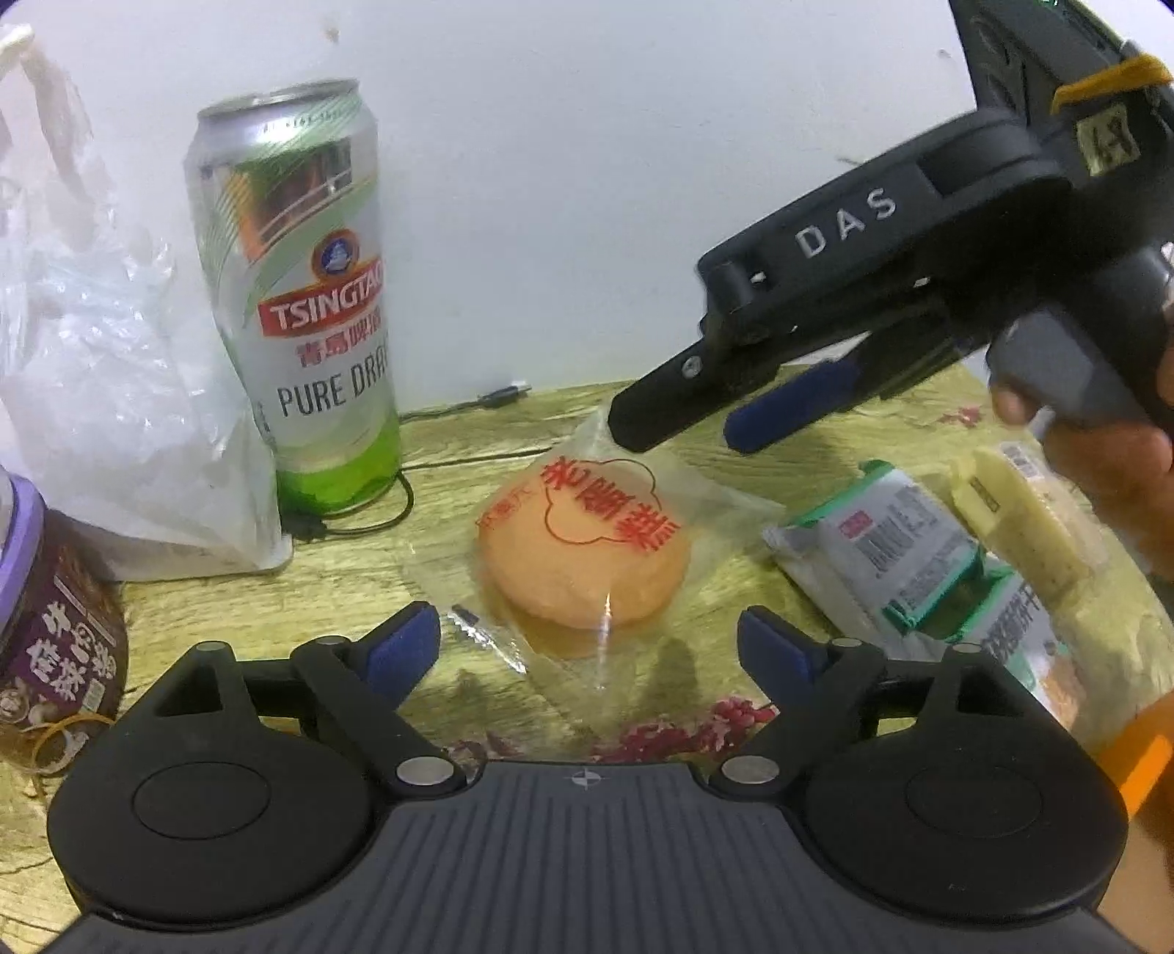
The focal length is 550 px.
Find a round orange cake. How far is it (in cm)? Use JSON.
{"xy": [580, 544], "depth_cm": 16.7}
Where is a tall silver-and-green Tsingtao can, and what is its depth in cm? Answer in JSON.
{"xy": [283, 177], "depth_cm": 11.8}
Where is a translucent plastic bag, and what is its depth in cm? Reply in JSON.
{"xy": [132, 428], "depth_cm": 11.1}
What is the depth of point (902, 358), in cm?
15.1
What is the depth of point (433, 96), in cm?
16.3
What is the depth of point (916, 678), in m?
0.080
